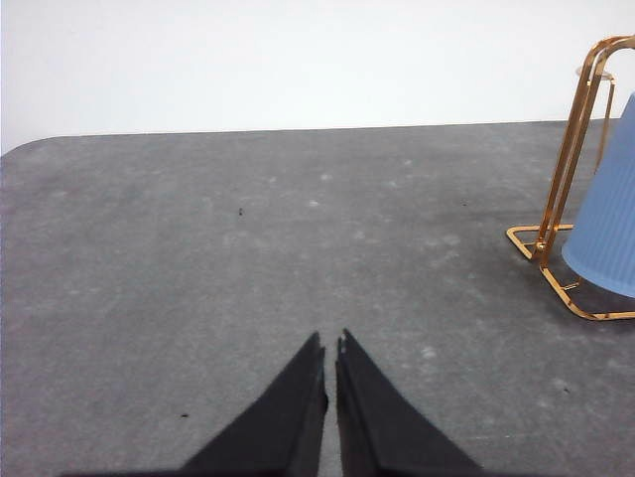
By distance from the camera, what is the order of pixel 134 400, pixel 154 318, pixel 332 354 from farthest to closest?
pixel 154 318 → pixel 134 400 → pixel 332 354

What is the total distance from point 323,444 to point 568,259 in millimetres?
198

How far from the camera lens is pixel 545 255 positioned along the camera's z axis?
0.362 metres

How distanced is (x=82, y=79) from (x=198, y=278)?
1.545ft

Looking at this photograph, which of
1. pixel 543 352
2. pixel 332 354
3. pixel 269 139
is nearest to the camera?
pixel 332 354

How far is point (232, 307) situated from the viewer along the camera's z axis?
333 mm

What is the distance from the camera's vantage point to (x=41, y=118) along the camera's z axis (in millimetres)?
685

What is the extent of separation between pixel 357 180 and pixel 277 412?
1.520 ft

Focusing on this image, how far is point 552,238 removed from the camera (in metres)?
0.357

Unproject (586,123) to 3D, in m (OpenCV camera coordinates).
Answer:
(0.176, -0.078, 0.311)

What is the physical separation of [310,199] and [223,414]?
0.280 metres

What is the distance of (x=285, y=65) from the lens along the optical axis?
0.666 metres

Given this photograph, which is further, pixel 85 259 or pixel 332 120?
pixel 332 120

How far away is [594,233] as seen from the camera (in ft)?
0.921

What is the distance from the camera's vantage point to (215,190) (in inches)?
20.30

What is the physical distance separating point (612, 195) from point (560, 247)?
138mm

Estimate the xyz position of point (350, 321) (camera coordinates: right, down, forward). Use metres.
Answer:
(0.014, 0.059, 0.317)

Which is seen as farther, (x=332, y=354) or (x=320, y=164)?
(x=320, y=164)

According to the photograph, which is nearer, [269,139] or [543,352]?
[543,352]

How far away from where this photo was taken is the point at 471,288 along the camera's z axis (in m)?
0.349

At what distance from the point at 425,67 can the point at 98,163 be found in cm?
48.0

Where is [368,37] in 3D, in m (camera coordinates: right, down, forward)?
(0.055, -0.289, 0.654)

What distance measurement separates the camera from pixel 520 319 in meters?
0.317
